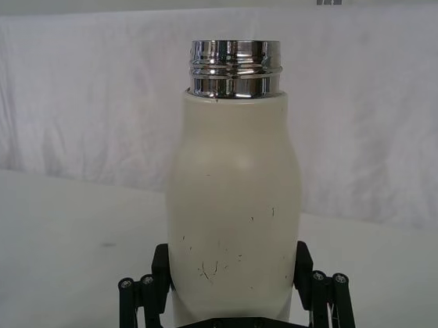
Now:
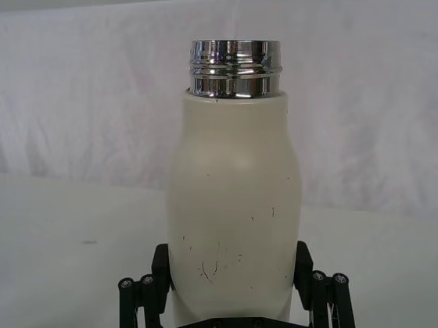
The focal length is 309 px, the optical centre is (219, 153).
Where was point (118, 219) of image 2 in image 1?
[131, 222]
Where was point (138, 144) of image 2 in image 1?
[151, 148]
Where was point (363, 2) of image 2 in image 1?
[378, 17]
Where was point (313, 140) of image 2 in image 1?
[324, 151]
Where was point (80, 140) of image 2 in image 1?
[94, 142]
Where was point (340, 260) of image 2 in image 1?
[348, 272]
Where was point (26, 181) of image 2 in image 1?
[41, 181]
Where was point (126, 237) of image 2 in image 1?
[139, 240]
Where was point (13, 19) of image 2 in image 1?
[35, 23]
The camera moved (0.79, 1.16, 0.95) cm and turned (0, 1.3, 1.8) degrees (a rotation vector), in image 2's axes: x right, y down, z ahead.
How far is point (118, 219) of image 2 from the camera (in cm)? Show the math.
In image 1: (131, 222)
Lens distortion: small
Without the rotation = (131, 222) rotated by (0, -1.3, -1.8) degrees = (126, 225)
Shift in x = 126 − 118 = 8 px, too small to triangulate
Depth by eye ≈ 43.1 cm
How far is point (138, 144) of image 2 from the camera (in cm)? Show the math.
In image 1: (151, 148)
Lens distortion: small
Without the rotation = (151, 148) rotated by (0, -1.3, -1.8) degrees = (143, 150)
Shift in y = 150 − 144 = 6 px, too small to triangulate
Depth by eye ≈ 57.4 cm
